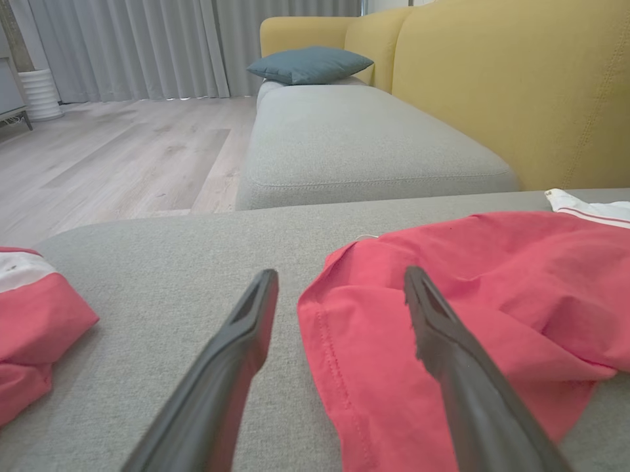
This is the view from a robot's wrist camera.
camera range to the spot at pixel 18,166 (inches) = 69
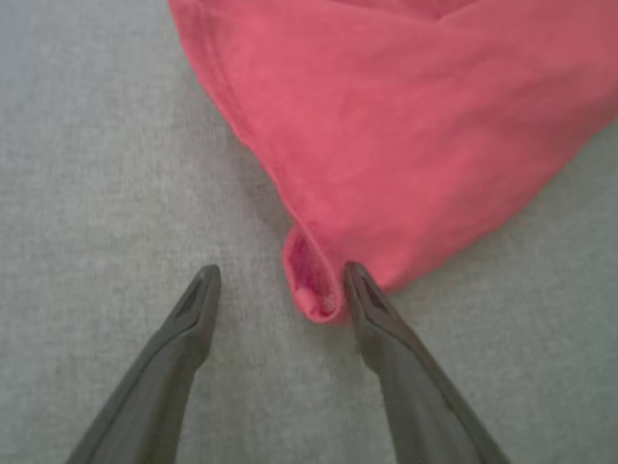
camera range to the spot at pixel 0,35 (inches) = 6
